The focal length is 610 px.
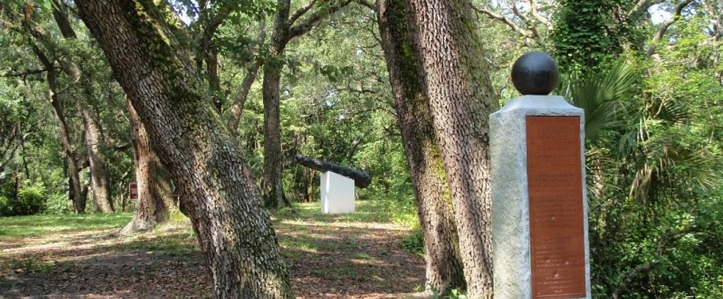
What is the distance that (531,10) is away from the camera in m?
18.8

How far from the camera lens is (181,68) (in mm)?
5661

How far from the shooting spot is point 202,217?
5.52 m

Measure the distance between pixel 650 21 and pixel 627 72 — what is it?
372 inches

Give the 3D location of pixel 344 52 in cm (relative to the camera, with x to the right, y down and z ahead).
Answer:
(-68, -378, 2361)

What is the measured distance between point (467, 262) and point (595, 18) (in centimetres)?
734

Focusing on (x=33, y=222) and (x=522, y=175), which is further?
(x=33, y=222)

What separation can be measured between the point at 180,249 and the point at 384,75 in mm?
15483

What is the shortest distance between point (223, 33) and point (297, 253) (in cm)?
455

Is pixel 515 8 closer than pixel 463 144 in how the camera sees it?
No

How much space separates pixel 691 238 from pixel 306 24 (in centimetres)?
1115

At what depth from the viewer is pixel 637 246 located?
25.1 ft

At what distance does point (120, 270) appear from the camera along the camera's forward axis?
9182 millimetres

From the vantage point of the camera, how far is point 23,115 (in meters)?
33.3

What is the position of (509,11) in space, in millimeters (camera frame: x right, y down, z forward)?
(4860, -4532, 20012)

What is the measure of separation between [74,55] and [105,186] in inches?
588

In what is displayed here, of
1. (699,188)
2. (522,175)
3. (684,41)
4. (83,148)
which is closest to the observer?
(522,175)

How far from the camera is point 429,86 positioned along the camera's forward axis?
5.60m

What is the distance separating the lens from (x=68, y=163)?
39.4 m

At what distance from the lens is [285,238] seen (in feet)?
41.1

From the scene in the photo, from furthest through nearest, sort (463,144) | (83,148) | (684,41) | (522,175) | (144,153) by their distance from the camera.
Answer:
(83,148) → (144,153) → (684,41) → (463,144) → (522,175)

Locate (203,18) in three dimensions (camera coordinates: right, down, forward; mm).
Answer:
(-2708, -2247, 10414)

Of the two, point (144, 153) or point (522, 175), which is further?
point (144, 153)
